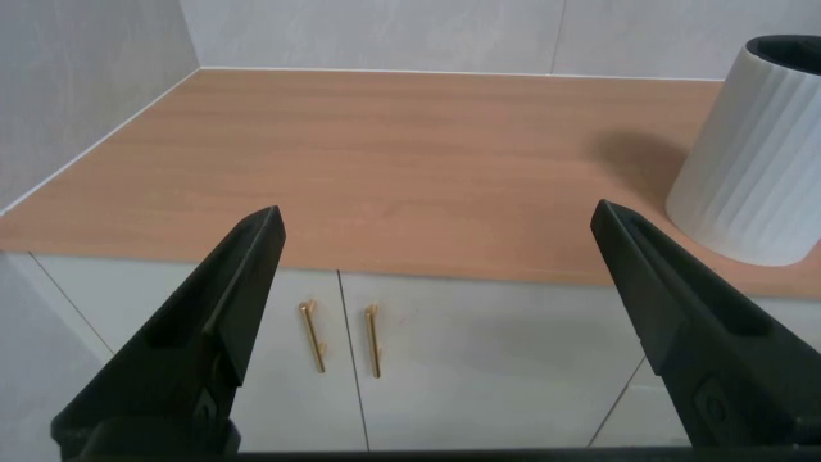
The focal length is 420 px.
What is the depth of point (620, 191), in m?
0.555
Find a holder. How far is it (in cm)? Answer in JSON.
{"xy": [756, 148], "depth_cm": 39.4}
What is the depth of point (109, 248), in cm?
47.8
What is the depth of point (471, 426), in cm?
75.3
